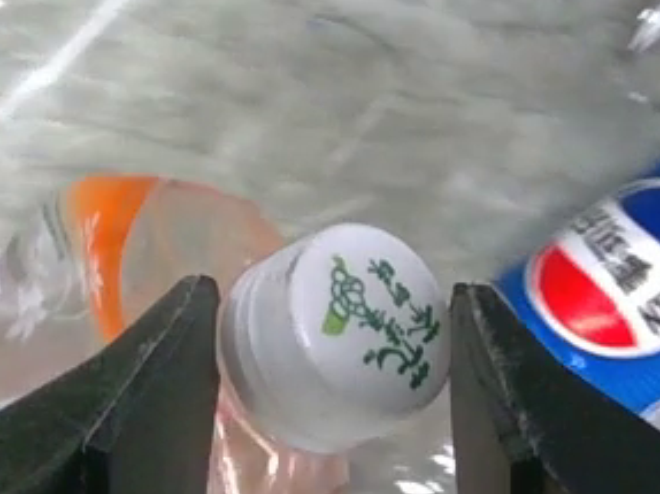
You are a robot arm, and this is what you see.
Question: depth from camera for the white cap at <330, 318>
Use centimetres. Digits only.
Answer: 13.2

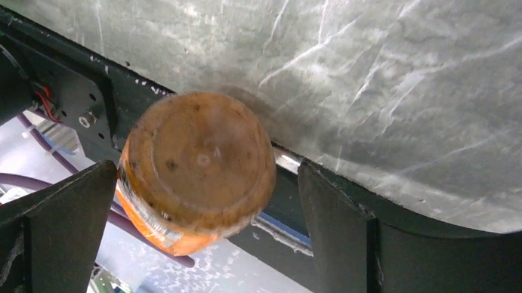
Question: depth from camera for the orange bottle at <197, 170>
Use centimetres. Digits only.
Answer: 14.1

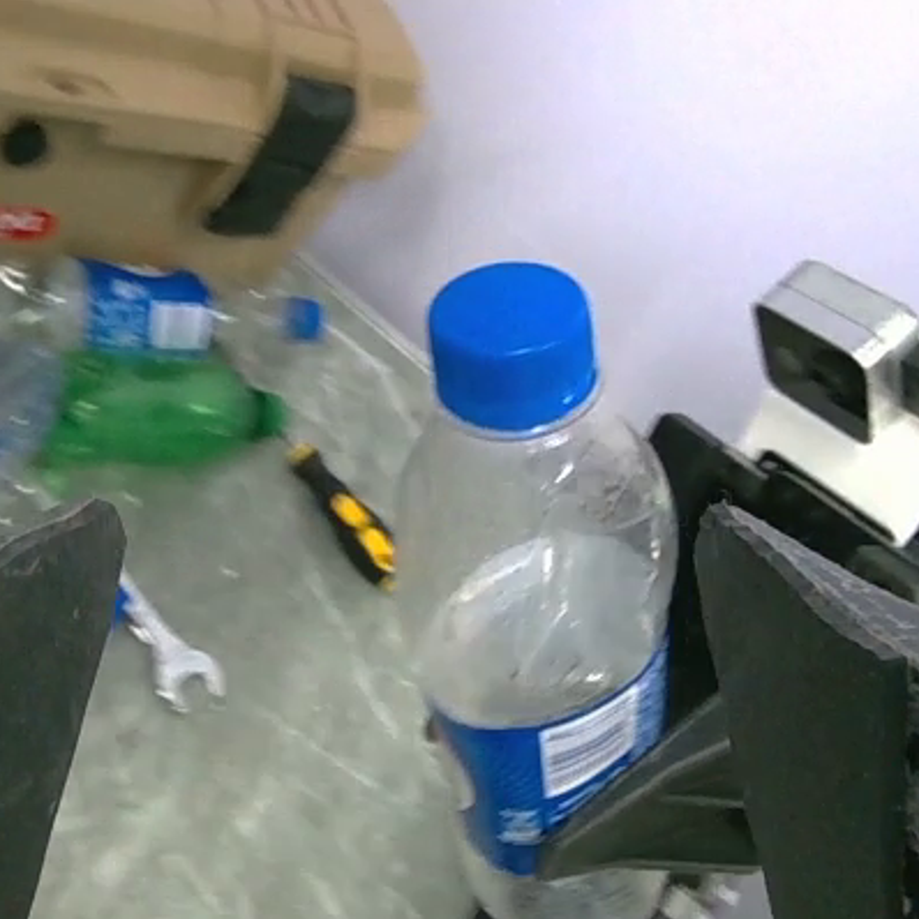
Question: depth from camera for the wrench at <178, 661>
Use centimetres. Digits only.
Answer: 50.5

